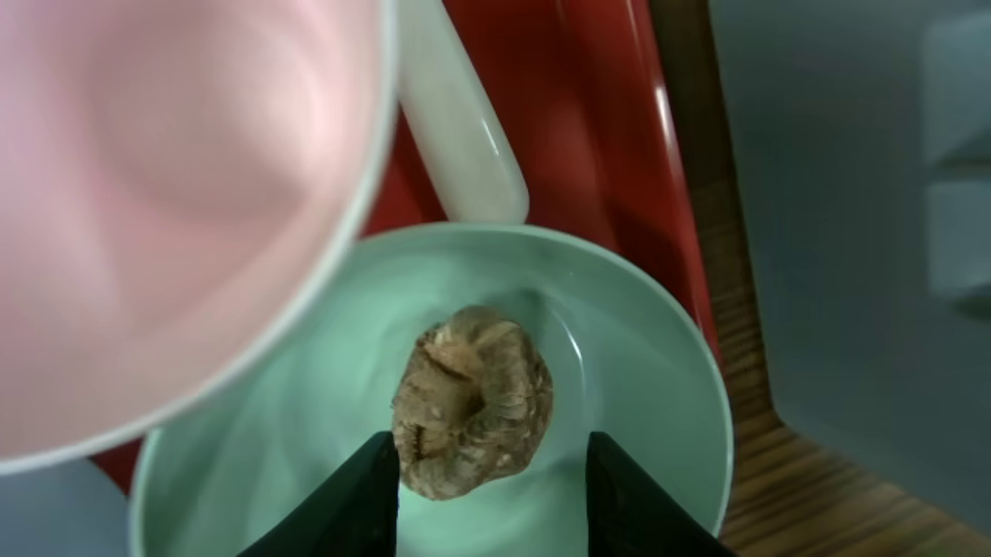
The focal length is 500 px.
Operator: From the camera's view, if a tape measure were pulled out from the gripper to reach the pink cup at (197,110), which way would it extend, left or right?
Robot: left
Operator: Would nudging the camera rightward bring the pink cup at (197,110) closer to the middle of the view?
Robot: no
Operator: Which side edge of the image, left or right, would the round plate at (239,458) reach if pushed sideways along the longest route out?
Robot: right
